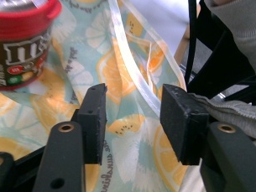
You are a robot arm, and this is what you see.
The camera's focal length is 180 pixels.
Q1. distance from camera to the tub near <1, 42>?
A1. It's roughly 9.0 centimeters from the lens.

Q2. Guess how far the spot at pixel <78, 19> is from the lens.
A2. It's roughly 17.0 centimeters from the lens.

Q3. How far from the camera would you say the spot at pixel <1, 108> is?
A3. That's 9.6 centimeters.

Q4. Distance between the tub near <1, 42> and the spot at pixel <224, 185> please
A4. ~11.7 centimeters

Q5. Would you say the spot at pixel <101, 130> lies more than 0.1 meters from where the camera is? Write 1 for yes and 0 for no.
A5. 0

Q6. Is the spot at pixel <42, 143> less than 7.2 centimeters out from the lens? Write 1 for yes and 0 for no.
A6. 0

